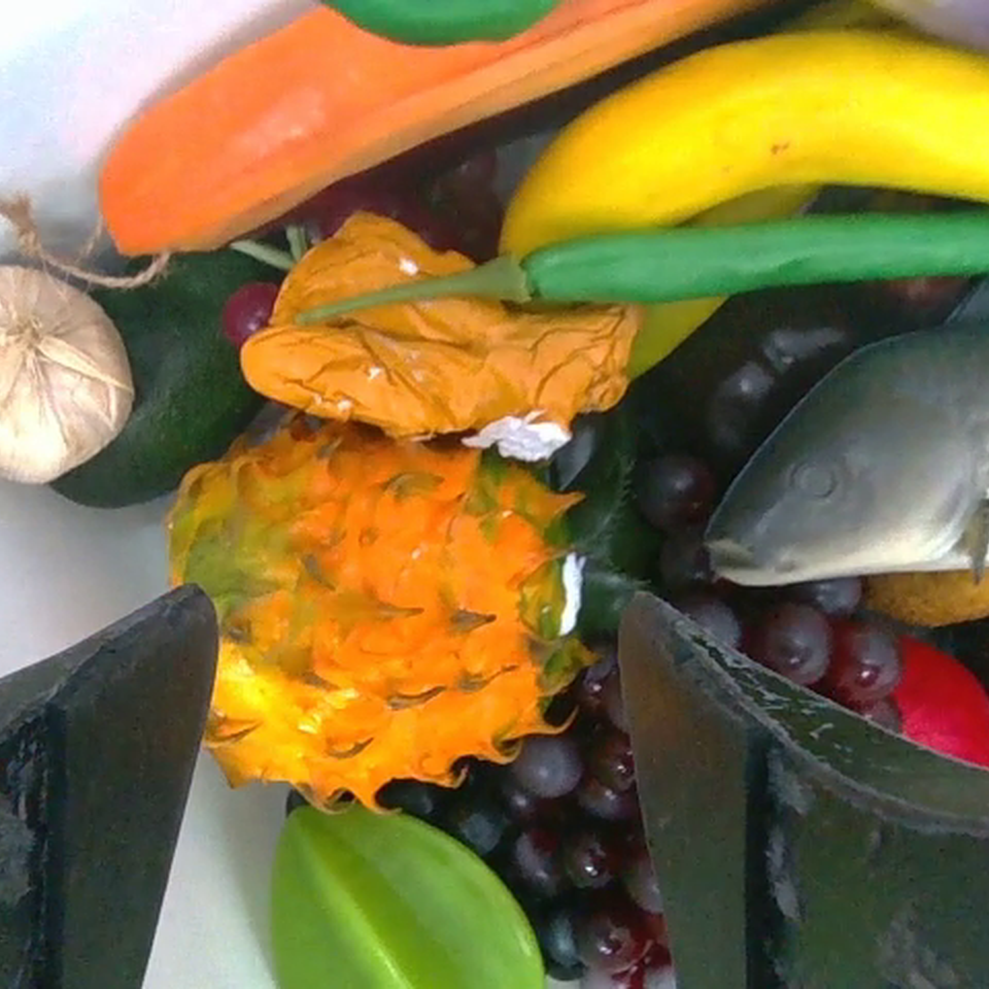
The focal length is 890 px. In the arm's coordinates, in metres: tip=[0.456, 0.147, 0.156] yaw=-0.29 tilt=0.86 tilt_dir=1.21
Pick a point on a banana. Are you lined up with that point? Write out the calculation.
Banana: at (808, 108)
Going straight down, the gripper lands at: (406, 570)
Error right in the image ≈ 0.086 m
Error up in the image ≈ 0.103 m
Image right, in the arm's axes = (cos(yaw), sin(yaw)) = (cos(-0.29), sin(-0.29)) = (0.958, -0.286)
Image up, in the arm's axes = (-sin(yaw), cos(yaw)) = (0.286, 0.958)
Move = error right * image right + error up * image up = 0.086 * (0.958, -0.286) + 0.103 * (0.286, 0.958) = (0.112, 0.074) m
Goal = tip + move = (0.456, 0.147) + (0.112, 0.074) = (0.568, 0.221) m
Length of the move = sqrt(0.112^2 + 0.074^2) = 0.134 m
Lined up (within 0.02 m)? 0.134 >= 0.02, so no
